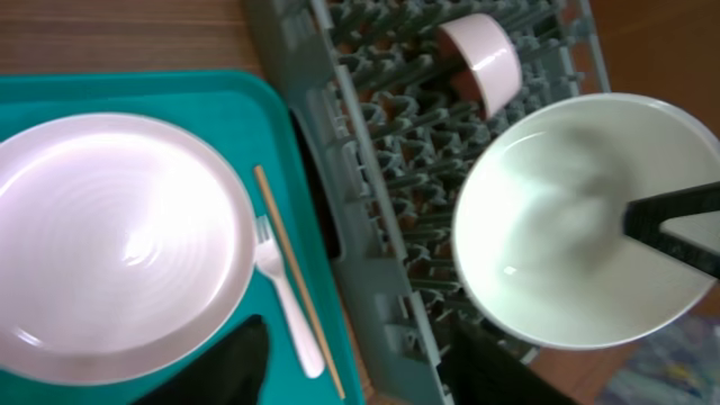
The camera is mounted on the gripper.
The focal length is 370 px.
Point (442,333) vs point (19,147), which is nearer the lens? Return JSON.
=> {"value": "point (19,147)"}
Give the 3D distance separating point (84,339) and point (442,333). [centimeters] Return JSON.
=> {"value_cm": 33.5}
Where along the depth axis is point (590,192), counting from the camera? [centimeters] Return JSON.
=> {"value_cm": 20.4}
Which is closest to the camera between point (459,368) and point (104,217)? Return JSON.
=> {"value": "point (459,368)"}
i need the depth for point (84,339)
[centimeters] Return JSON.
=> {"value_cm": 24.9}
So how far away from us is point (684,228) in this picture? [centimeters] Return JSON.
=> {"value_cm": 15.6}
